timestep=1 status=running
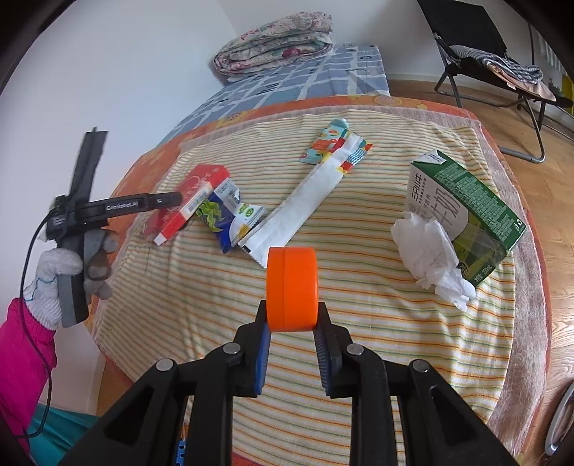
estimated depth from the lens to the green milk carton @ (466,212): 12 cm
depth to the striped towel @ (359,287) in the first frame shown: 18 cm
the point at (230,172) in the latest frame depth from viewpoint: 33 cm
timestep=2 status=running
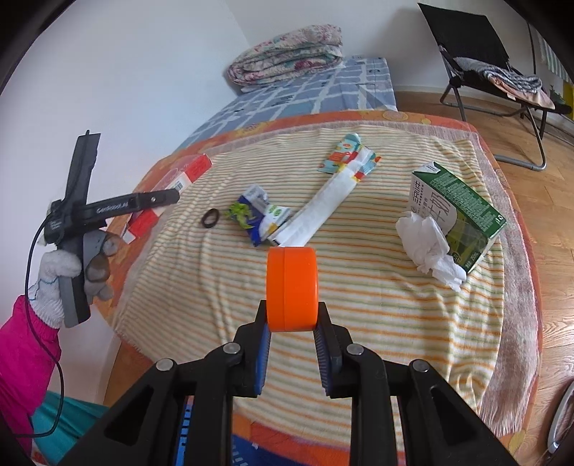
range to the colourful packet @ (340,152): 33 cm
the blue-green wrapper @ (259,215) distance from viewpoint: 29 cm
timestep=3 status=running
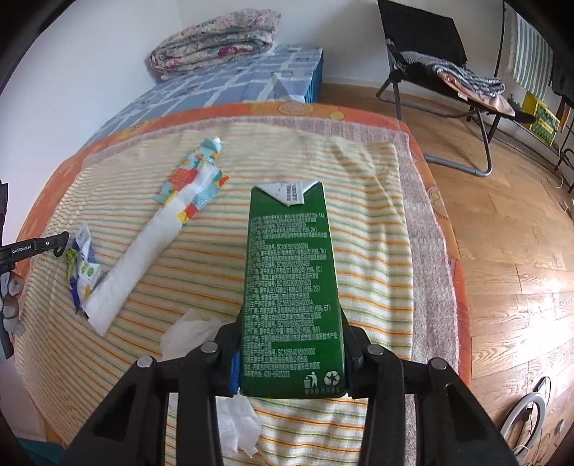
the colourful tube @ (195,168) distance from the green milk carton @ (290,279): 18 cm
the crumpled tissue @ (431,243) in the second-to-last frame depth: 17 cm
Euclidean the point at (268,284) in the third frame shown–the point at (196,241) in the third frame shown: 12 cm
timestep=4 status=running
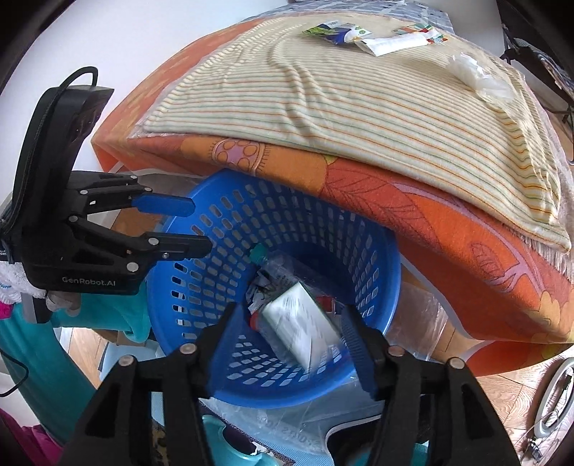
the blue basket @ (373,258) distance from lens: 21 cm
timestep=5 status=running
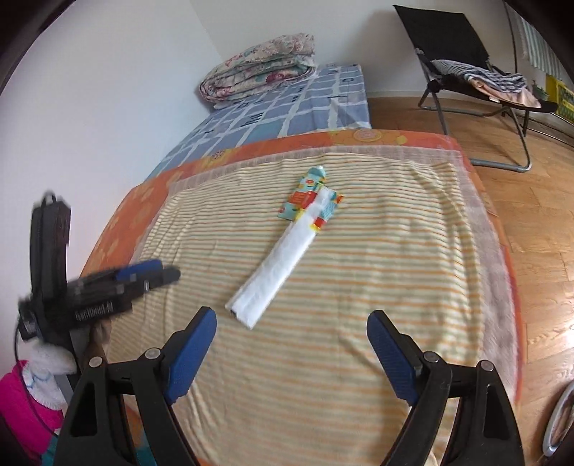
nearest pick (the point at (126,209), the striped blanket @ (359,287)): the striped blanket @ (359,287)
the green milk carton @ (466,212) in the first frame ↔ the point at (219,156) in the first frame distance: 39 cm
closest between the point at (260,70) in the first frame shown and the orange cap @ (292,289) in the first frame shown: the orange cap @ (292,289) in the first frame shown
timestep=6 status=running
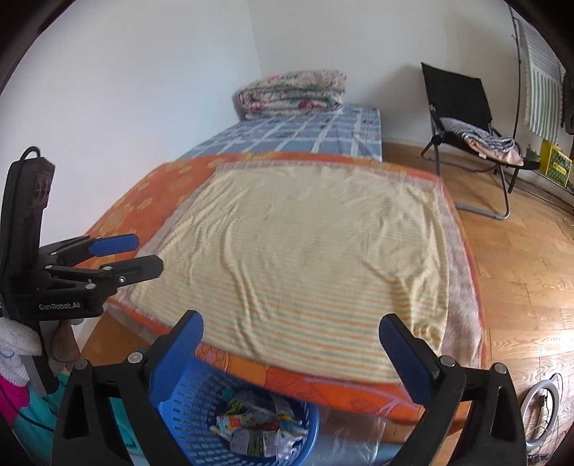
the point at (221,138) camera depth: 112 cm
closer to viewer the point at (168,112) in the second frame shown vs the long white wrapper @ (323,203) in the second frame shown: the long white wrapper @ (323,203) in the second frame shown
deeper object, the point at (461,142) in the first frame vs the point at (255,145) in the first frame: the point at (255,145) in the first frame
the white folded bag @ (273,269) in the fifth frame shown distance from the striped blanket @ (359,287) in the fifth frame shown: 10 cm
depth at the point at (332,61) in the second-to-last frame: 114 cm
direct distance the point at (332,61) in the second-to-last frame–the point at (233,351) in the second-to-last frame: 177 cm
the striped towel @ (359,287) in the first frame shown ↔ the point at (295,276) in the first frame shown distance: 10 cm
